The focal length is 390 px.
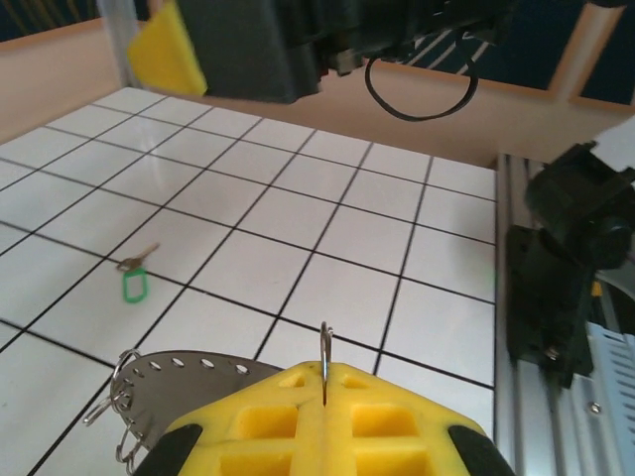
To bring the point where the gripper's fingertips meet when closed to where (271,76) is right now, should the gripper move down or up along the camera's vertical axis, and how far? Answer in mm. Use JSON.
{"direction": "up", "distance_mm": 98}

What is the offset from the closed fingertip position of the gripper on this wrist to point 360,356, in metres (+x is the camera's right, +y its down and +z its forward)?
(0.038, 0.068, 0.252)

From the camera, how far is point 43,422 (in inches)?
11.24

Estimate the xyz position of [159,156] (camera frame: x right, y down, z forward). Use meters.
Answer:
(-0.231, -0.124, 0.576)

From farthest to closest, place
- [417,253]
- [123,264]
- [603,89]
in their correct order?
[603,89] → [417,253] → [123,264]

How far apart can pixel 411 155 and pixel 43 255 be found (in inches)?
20.40

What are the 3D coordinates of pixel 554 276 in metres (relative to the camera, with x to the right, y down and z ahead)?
(0.225, 0.034, 0.367)

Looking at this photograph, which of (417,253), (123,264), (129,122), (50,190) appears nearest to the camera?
(123,264)

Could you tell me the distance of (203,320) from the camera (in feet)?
1.191

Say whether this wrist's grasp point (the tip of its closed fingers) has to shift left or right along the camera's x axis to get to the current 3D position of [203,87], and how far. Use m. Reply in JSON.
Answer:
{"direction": "left", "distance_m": 0.045}

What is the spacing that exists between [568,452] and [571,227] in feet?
0.569

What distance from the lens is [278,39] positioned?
147 millimetres

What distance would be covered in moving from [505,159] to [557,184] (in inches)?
13.21

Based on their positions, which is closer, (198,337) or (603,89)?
(198,337)

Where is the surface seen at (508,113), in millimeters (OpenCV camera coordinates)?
(307, -202, 620)

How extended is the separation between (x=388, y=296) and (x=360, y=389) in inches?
13.07

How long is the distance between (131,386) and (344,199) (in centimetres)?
42.0

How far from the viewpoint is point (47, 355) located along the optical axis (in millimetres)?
326

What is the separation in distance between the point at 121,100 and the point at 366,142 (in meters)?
0.455

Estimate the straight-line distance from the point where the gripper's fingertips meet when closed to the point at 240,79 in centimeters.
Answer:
11.7

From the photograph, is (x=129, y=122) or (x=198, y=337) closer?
(x=198, y=337)

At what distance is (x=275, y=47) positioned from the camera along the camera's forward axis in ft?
0.485

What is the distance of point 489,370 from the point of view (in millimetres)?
344

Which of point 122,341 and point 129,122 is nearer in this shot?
point 122,341

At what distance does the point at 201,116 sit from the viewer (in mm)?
684

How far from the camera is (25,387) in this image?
0.998 ft

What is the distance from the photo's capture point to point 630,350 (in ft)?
1.215
